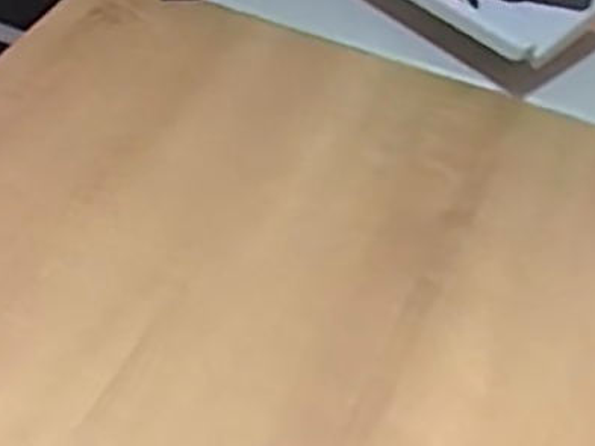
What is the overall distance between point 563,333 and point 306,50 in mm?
325

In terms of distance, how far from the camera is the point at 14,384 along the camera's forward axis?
558 mm

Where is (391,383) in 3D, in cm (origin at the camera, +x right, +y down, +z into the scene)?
(5.8, 9.9, 58.4)

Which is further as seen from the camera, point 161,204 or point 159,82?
point 159,82

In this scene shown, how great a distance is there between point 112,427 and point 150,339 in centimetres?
6.8

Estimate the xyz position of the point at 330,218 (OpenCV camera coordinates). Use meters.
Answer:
(0.023, -0.003, 0.663)

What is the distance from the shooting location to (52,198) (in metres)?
0.655

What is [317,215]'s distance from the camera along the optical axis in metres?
0.664

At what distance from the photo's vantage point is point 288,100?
0.737 m

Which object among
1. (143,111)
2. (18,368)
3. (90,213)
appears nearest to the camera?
(18,368)

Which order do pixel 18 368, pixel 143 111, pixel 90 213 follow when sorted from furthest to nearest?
pixel 143 111, pixel 90 213, pixel 18 368

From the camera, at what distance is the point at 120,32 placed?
0.775 metres

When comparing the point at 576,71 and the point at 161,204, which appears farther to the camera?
the point at 576,71

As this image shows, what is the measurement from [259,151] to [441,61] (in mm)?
179

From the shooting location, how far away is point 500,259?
648mm

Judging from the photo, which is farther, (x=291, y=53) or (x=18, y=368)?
(x=291, y=53)

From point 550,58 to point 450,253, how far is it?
0.196 metres

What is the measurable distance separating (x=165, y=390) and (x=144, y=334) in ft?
0.149

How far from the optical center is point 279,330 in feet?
1.980

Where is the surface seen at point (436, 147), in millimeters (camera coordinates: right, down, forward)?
(106, -58, 723)

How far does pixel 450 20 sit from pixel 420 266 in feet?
0.757

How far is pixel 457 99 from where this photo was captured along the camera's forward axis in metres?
0.760

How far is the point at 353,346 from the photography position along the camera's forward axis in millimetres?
596
